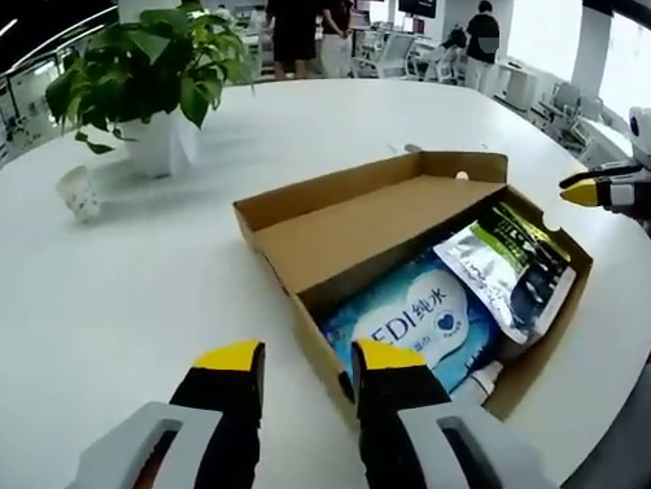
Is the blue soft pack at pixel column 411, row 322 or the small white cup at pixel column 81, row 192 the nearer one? blue soft pack
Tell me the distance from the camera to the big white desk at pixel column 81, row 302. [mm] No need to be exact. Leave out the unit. 241
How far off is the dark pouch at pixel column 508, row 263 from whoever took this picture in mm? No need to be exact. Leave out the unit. 219
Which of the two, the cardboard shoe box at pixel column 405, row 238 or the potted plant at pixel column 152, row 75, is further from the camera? potted plant
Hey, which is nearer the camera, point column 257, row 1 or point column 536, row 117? point column 536, row 117
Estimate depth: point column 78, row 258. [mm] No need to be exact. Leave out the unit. 286
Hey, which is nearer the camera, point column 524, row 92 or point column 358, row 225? point column 358, row 225
